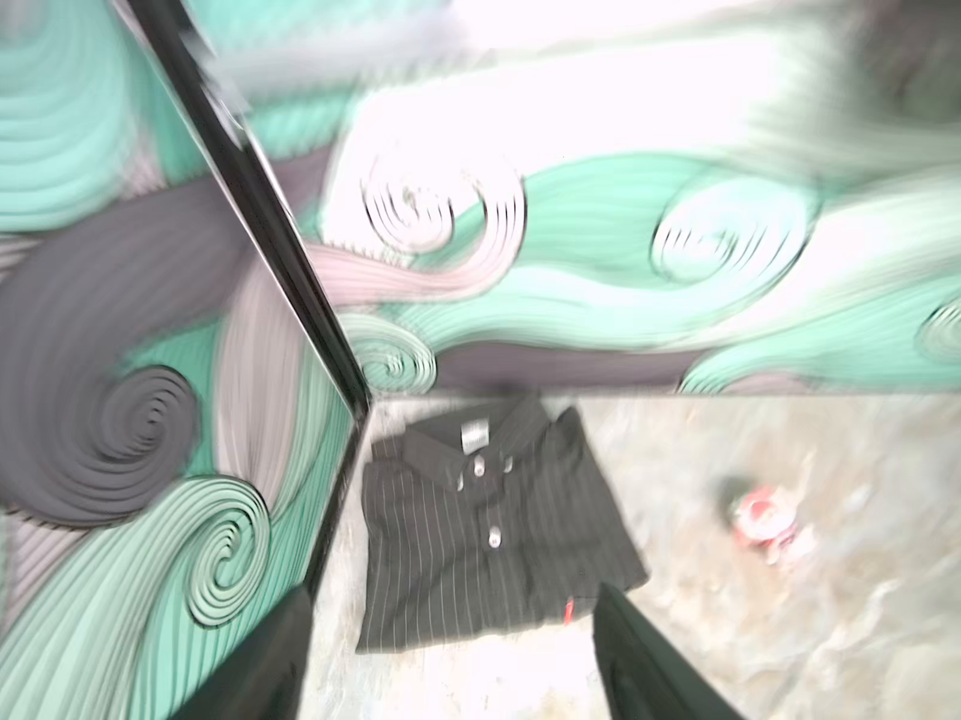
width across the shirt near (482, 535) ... 0.25 m.
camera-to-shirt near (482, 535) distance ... 0.41 m.
